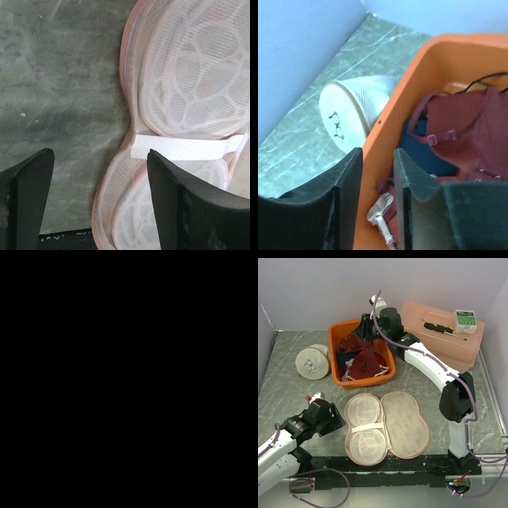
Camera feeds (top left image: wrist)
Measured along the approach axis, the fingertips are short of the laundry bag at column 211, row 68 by nine centimetres.
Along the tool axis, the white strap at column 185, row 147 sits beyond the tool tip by four centimetres.
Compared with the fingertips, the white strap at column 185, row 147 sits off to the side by eight centimetres right.
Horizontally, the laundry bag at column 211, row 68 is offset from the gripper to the right.
